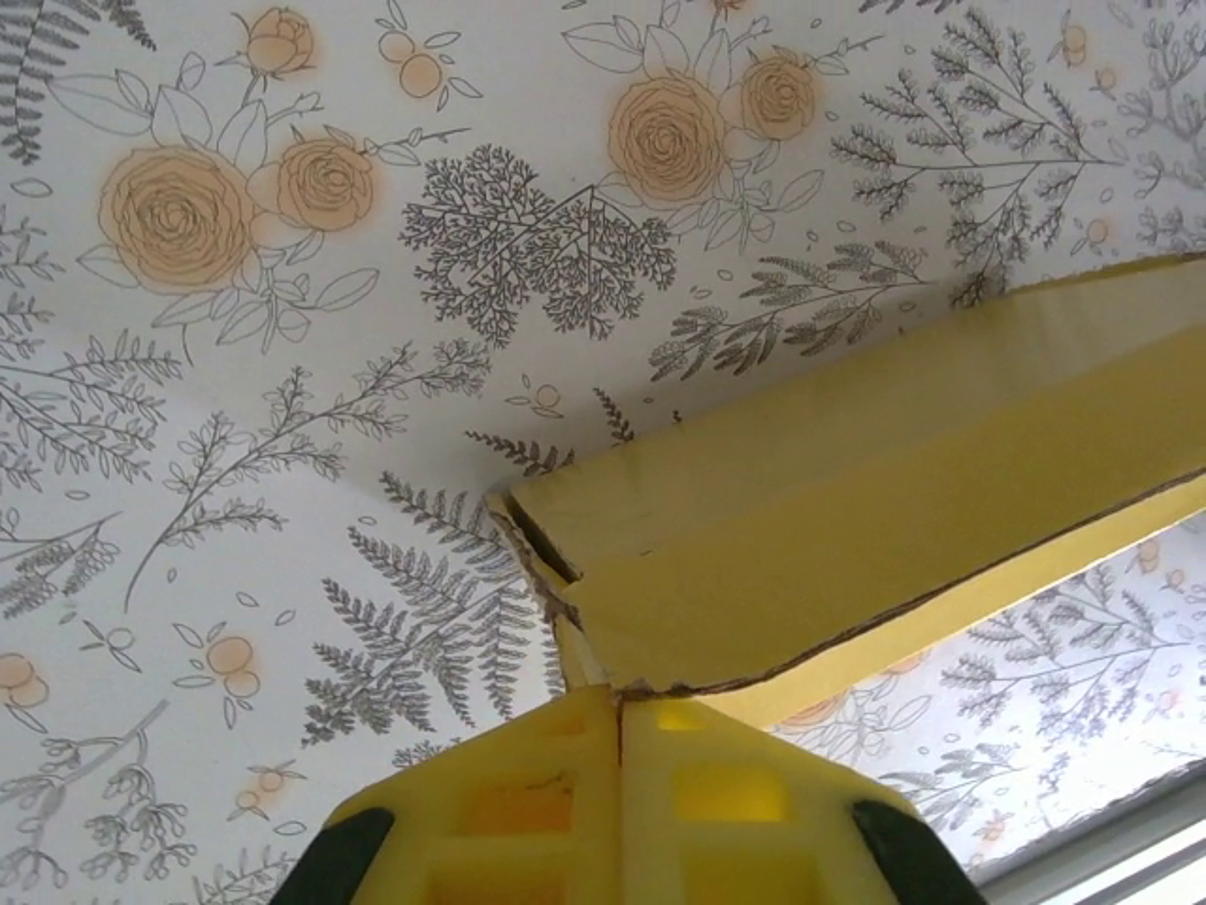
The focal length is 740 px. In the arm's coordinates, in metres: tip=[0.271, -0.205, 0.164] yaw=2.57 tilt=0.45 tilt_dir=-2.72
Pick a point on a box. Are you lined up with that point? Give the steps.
Box: at (750, 557)
Where the gripper would land: (506, 532)
Gap right in the image ≈ 0.021 m
Gap up in the image ≈ 0.019 m (measured in the arm's xy plane; from this camera angle, the point appears below the landing spot)
Image right, in the arm's axes = (cos(yaw), sin(yaw)) = (cos(2.57), sin(2.57)) = (-0.841, 0.541)
Image up, in the arm's axes = (-sin(yaw), cos(yaw)) = (-0.541, -0.841)
Move = gap right × image right + gap up × image up = 0.021 × (-0.841, 0.541) + 0.019 × (-0.541, -0.841) = (-0.028, -0.005) m
Target = tip + move = (0.271, -0.205) + (-0.028, -0.005) = (0.243, -0.210) m
Distance to move = √((-0.028)² + (-0.005)²) = 0.028 m
Lined up (within 0.02 m)? 0.028 ≥ 0.02, so no
